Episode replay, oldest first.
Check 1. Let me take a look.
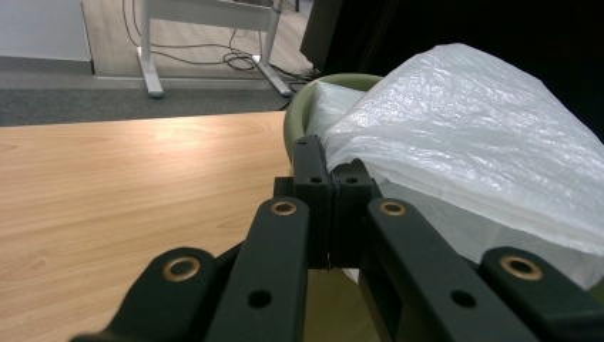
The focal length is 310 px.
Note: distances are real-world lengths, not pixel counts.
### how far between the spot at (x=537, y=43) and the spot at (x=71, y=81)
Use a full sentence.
distance from the spot at (x=537, y=43) to the spot at (x=71, y=81) is roughly 192 cm

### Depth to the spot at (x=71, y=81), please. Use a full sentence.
The spot at (x=71, y=81) lies at roughly 143 cm from the camera.

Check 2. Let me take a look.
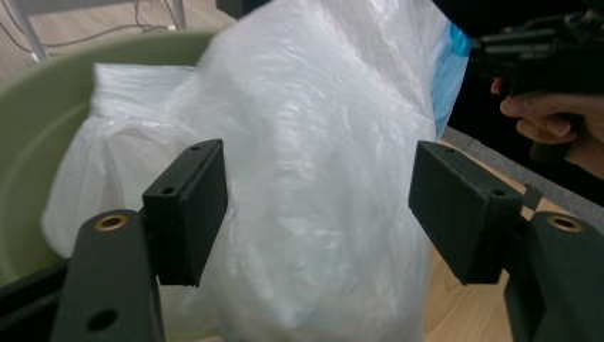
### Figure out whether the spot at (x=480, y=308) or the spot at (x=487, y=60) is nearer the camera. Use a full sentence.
Comparing the spot at (x=487, y=60) with the spot at (x=480, y=308), the nearer to the camera is the spot at (x=487, y=60).

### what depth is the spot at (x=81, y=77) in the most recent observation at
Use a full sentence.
The spot at (x=81, y=77) in the most recent observation lies at roughly 19 cm from the camera.

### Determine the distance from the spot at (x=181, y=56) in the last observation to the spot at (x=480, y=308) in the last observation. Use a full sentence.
In the real scene, the spot at (x=181, y=56) in the last observation and the spot at (x=480, y=308) in the last observation are separated by 36 cm, point to point.

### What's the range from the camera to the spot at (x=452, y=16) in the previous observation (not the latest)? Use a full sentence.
The spot at (x=452, y=16) in the previous observation (not the latest) appears at a camera distance of 131 cm.

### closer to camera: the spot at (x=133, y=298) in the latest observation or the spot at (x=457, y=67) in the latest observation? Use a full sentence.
The nearer to the camera, of the spot at (x=133, y=298) in the latest observation and the spot at (x=457, y=67) in the latest observation, is the spot at (x=133, y=298) in the latest observation.

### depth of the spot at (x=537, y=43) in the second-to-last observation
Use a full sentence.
The camera depth at the spot at (x=537, y=43) in the second-to-last observation is 105 cm.

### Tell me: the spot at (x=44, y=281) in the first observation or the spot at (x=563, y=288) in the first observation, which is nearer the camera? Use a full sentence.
Looking at the spot at (x=44, y=281) in the first observation and the spot at (x=563, y=288) in the first observation, the camera sits closer to the spot at (x=563, y=288) in the first observation.

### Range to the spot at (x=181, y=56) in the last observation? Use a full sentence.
Seen from the camera, the spot at (x=181, y=56) in the last observation lies at a depth of 23 cm.

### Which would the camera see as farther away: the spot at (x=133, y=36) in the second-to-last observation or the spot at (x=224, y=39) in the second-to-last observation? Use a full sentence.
Measured from the camera, the farther of the spot at (x=133, y=36) in the second-to-last observation and the spot at (x=224, y=39) in the second-to-last observation is the spot at (x=224, y=39) in the second-to-last observation.

